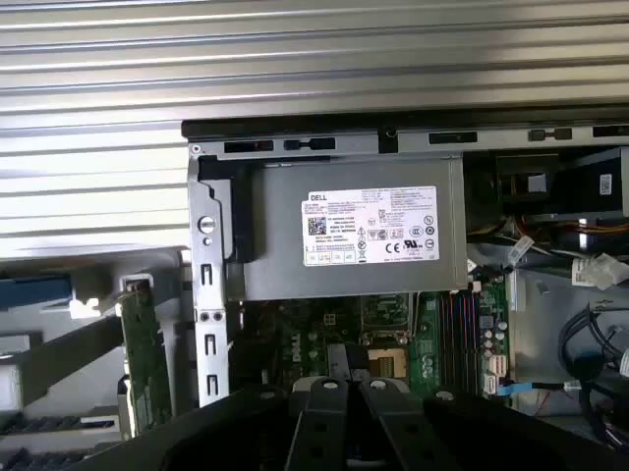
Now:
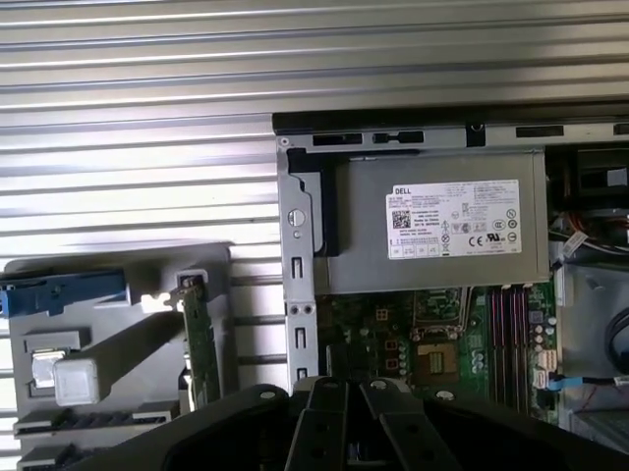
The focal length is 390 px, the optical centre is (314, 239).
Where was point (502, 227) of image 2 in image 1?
[420, 233]
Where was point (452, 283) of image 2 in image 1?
[369, 289]
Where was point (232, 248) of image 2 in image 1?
[184, 252]
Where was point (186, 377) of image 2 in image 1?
[126, 381]
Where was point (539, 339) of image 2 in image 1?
[488, 344]
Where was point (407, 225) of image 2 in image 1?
[323, 231]
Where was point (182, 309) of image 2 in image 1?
[120, 314]
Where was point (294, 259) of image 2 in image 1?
[203, 266]
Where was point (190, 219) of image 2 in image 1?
[141, 223]
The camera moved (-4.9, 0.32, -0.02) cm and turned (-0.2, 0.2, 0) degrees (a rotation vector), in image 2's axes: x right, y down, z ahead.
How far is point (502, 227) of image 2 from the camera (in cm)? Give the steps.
Same point in image 1: (420, 233)
Lens distortion: small
Without the rotation = (420, 233) rotated by (0.2, -0.2, 0) degrees = (419, 232)
Parallax in x = 419 - 502 = -83 px
Pixels from centre = 419 - 314 = 105 px
Depth = (focal length * move right - pixels from centre * move ahead) / parallax = (390 * (-4.9) - 105 * (-0.02)) / (-83) = (-1911 - (-2.1)) / (-83) = -1908.9 / (-83) = 23.0 cm
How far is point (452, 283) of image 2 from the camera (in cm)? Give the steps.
Same point in image 1: (369, 289)
Lens distortion: small
Without the rotation = (369, 289) rotated by (0.2, -0.2, 0) degrees = (368, 288)
Parallax in x = 368 - 452 = -84 px
Pixels from centre = 368 - 314 = 54 px
Depth = (focal length * move right - pixels from centre * move ahead) / parallax = (390 * (-4.9) - 54 * (-0.02)) / (-84) = (-1911 - (-1.08)) / (-84) = -1909.92 / (-84) = 22.7 cm
